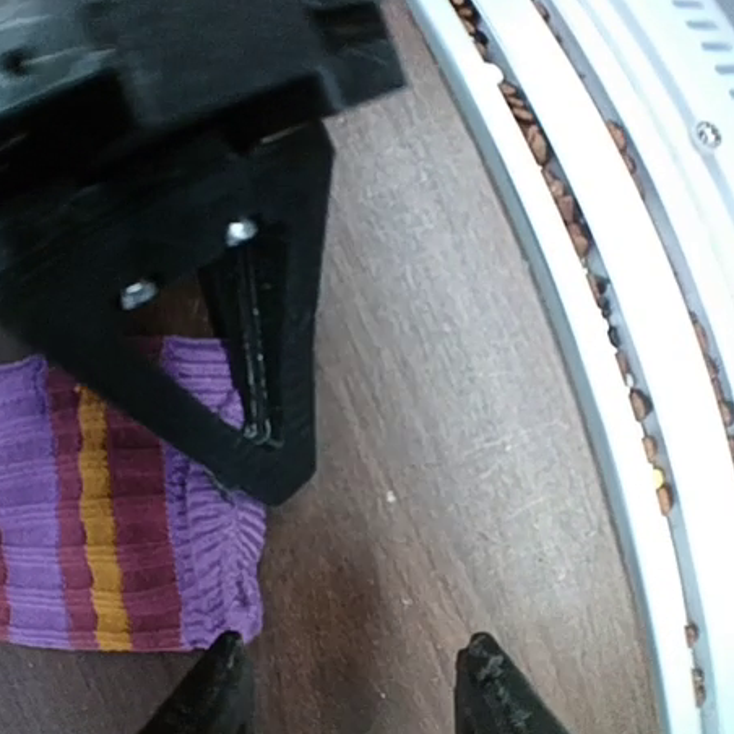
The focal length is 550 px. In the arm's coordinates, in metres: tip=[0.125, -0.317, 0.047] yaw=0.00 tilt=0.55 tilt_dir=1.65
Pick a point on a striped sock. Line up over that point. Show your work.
Striped sock: at (4, 507)
Spot straight below the gripper: (360, 601)
Gap right in the image ~ -0.101 m
Gap up in the image ~ 0.019 m
Image right, in the arm's axes = (cos(yaw), sin(yaw)) = (cos(0.00), sin(0.00)) = (1.000, 0.000)
Image up, in the arm's axes = (-sin(yaw), cos(yaw)) = (0.000, 1.000)
Move = gap right * image right + gap up * image up = -0.101 * (1.000, 0.000) + 0.019 * (0.000, 1.000) = (-0.101, 0.019) m
Target = tip + move = (0.125, -0.317) + (-0.101, 0.019) = (0.024, -0.298) m
Length of the move = sqrt((-0.101)**2 + 0.019**2) = 0.103 m
Lined up before the move (within 0.02 m)? 0.103 >= 0.02, so no
